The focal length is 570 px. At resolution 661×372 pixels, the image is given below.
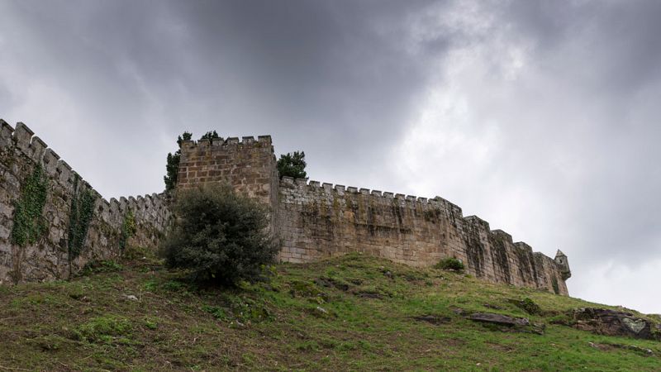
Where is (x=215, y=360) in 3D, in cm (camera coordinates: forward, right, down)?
(1078, -219, 332)

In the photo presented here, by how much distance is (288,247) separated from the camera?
27.0m

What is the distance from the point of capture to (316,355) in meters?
13.0

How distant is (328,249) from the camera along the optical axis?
92.0ft

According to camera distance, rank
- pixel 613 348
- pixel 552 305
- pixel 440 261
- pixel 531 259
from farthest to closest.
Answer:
pixel 531 259, pixel 440 261, pixel 552 305, pixel 613 348

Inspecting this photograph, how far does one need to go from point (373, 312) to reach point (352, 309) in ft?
2.24

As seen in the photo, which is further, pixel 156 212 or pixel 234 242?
pixel 156 212

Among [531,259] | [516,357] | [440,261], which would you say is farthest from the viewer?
[531,259]

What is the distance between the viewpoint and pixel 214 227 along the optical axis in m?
15.5

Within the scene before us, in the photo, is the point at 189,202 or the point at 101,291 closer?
the point at 101,291

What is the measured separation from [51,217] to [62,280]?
1720mm

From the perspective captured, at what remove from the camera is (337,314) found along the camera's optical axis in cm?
1703

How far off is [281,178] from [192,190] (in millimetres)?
13057

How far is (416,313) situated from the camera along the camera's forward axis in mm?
18094

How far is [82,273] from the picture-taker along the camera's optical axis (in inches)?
632

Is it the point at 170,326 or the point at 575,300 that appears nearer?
the point at 170,326

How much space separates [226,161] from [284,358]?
15.2 metres

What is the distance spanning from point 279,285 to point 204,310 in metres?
5.04

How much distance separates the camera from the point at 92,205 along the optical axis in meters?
17.4

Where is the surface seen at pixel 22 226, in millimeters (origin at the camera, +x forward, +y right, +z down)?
(13789, -7471, 993)

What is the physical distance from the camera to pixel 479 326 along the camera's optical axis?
684 inches

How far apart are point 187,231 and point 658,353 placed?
47.1ft

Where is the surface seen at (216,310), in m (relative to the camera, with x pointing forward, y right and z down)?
(13.91, -2.80, 3.05)
